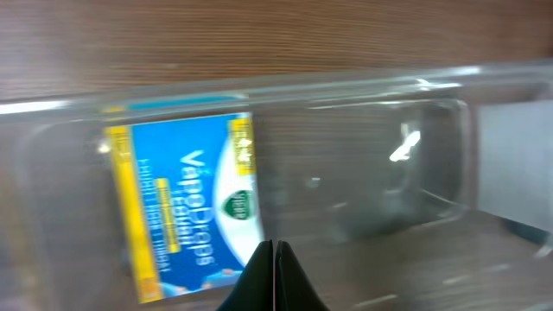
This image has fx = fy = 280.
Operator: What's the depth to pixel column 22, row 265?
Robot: I'd say 0.184m.
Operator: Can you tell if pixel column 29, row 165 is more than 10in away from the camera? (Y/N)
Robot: N
